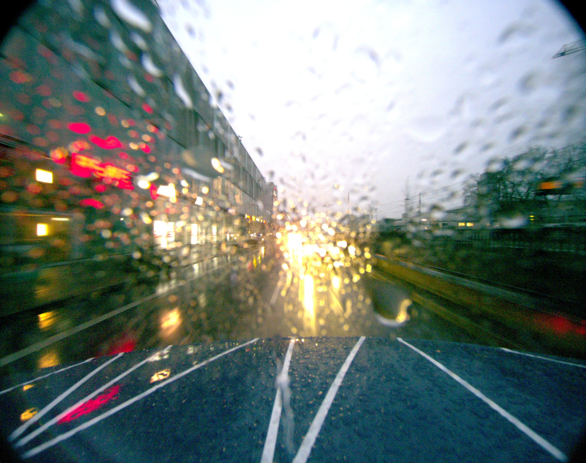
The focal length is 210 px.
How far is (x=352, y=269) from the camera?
29.2 feet

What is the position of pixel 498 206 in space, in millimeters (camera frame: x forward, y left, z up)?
(49467, -49050, 6462)

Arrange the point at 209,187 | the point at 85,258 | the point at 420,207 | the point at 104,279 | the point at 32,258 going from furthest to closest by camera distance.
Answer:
the point at 420,207 > the point at 209,187 > the point at 85,258 > the point at 104,279 > the point at 32,258

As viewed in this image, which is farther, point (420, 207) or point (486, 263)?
point (420, 207)

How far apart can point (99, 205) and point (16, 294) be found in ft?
25.1

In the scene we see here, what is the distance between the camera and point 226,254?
628 inches

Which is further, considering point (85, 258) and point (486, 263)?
point (85, 258)

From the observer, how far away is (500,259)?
28.8 feet

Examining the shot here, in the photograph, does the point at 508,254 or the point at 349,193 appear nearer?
the point at 508,254

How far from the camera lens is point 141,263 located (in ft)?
27.2

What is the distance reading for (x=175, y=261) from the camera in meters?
9.86

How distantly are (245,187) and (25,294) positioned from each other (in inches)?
1401

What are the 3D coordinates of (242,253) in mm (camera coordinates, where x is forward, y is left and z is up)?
(23212, 5797, -2248)

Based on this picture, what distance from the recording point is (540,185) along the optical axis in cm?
964

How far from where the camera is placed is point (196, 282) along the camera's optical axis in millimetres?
7480

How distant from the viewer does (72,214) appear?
936 cm

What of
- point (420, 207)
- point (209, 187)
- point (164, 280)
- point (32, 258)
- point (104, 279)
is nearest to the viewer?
point (32, 258)

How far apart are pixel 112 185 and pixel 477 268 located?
19445mm

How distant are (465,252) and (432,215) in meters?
71.5

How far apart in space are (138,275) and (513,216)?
84.6 metres

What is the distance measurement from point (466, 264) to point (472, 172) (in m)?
54.0

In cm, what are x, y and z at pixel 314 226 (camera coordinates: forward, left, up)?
(1034, -103, 38)

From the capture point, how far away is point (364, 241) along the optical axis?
9.80 meters
